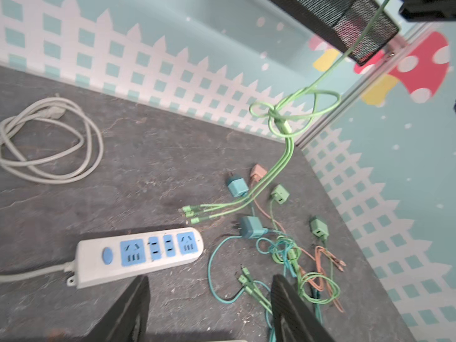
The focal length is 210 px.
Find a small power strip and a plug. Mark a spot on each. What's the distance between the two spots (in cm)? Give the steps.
Small power strip: pixel (109, 258), depth ≈ 28.5 cm
Plug: pixel (259, 167), depth ≈ 60.6 cm
Offset in the image plane ≈ 30.6 cm
Depth offset = 60.6 − 28.5 = 32.1 cm
Total distance = √(offset in the image plane² + depth offset²) = √(30.6² + 32.1²) = 44.3 cm
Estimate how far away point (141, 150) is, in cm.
46.3
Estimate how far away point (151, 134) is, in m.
0.507
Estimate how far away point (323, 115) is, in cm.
84.9
